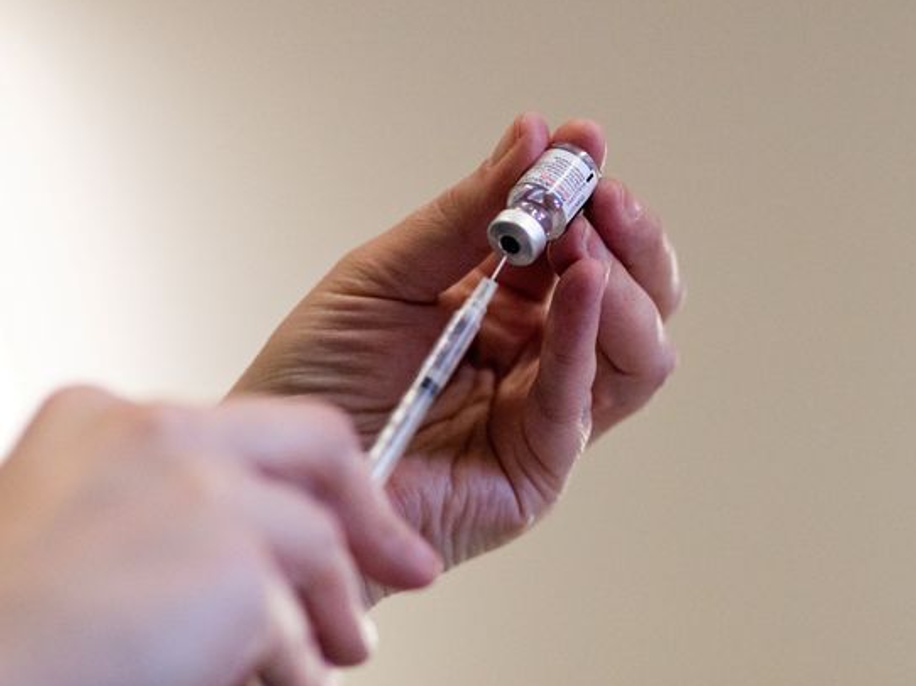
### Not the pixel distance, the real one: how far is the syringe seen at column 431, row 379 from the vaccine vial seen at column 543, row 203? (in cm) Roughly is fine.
About 6cm, straight-line.

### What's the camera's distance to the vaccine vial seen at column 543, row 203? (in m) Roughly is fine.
Maybe 0.52m.

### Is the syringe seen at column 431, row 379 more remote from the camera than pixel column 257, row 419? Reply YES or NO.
YES

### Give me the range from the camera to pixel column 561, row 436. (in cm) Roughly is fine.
Roughly 57cm.

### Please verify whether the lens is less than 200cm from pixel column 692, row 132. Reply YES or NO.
YES

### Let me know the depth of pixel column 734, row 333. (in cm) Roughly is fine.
I'd estimate 74cm.

